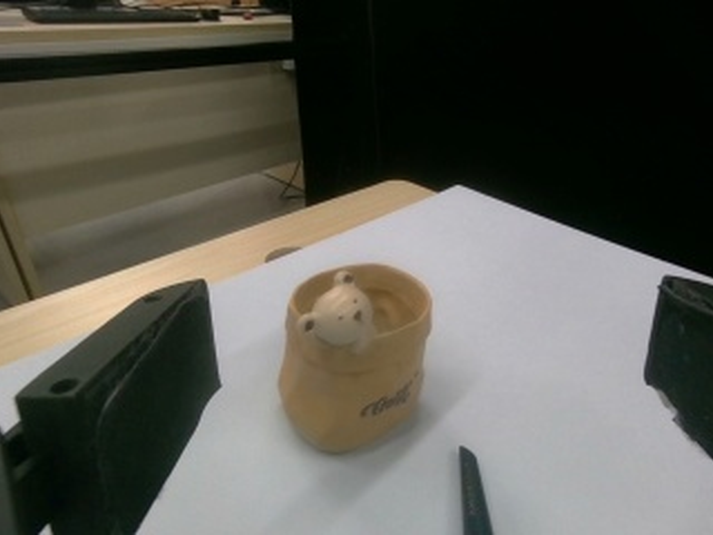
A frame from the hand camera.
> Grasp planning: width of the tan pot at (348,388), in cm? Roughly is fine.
7 centimeters
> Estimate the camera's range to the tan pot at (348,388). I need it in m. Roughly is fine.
0.23 meters
